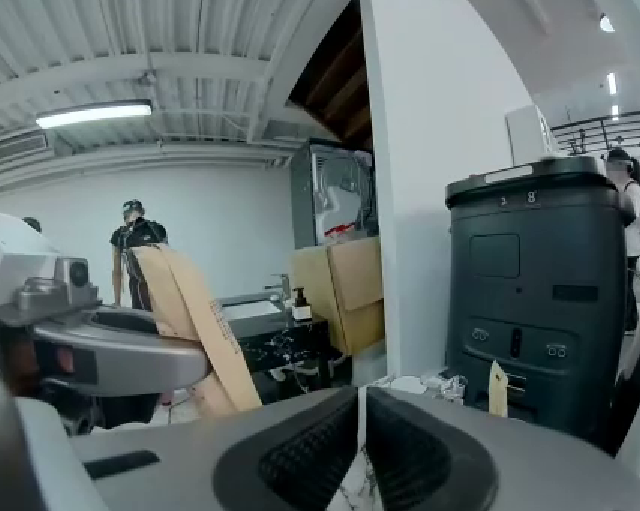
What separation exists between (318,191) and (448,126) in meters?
0.978

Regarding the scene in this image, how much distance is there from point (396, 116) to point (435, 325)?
36.09 inches

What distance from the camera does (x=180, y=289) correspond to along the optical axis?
11.7 cm

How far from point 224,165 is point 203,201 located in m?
0.606

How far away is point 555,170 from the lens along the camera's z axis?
32.9 centimetres

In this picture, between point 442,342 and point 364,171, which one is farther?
point 364,171

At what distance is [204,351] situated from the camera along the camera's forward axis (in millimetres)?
119

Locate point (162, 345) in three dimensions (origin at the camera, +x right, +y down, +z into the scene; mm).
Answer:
(-88, 47, 109)

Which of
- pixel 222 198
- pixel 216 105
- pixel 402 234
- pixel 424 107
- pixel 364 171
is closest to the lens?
pixel 402 234

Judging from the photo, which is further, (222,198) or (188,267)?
(222,198)

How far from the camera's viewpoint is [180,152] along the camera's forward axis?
2.685 m

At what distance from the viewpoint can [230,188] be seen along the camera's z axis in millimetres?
3221

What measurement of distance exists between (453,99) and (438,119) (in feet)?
0.929

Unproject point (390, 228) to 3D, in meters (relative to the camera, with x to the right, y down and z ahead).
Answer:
(0.266, -0.106, 0.829)

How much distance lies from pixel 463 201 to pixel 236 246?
3.093 m

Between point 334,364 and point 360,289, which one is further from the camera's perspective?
point 334,364

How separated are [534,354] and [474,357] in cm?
20.0

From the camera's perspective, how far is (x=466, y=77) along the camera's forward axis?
1116 mm

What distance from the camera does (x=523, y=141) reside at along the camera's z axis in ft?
4.033

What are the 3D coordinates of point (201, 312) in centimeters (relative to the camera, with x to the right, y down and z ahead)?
(-6.8, 3.1, 12.2)

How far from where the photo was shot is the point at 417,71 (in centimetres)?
89.1

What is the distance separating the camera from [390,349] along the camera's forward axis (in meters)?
0.867

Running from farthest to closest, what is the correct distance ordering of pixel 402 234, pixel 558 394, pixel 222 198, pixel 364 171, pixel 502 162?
1. pixel 222 198
2. pixel 364 171
3. pixel 502 162
4. pixel 402 234
5. pixel 558 394
